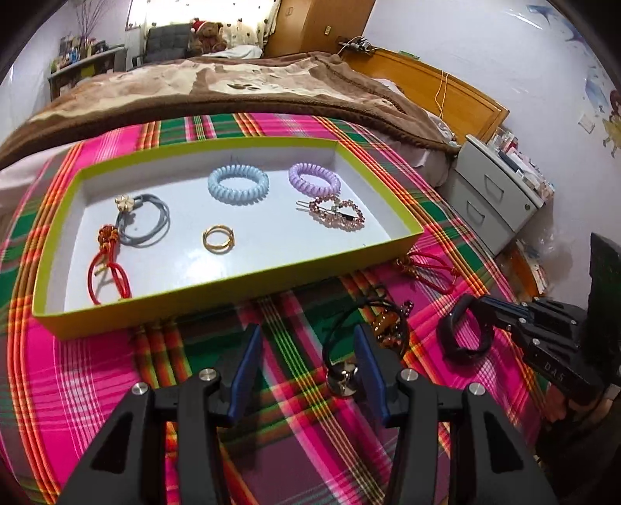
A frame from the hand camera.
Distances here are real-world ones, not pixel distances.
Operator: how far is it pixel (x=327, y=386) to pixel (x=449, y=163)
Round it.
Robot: 100 centimetres.
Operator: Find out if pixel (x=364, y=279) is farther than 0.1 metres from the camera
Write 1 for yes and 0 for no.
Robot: 1
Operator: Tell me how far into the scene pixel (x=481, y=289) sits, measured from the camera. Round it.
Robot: 22 centimetres.
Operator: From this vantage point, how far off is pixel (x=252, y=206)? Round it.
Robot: 19 centimetres.
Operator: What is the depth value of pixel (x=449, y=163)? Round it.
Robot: 78 centimetres.
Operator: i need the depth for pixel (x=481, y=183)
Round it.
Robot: 70 centimetres.
